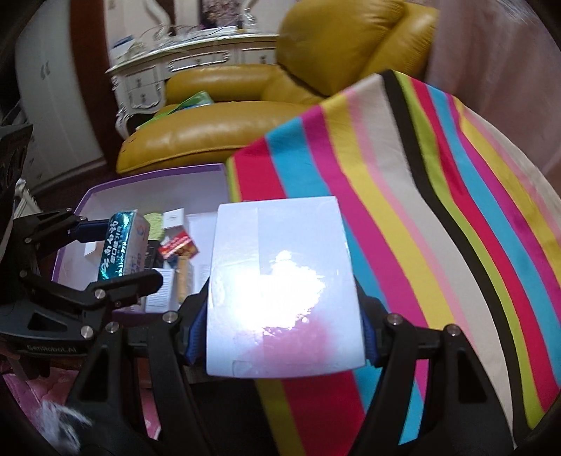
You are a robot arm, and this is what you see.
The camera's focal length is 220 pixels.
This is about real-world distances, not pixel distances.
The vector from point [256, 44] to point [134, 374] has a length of 1300 mm.
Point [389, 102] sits 312 mm from the camera.
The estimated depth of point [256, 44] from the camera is 860 mm.
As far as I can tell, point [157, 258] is 299 mm from the camera.
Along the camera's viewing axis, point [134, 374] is 53 mm out.
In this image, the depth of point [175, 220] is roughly 338 mm.
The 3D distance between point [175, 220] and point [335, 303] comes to 329 mm.
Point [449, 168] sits 327 mm from the camera.
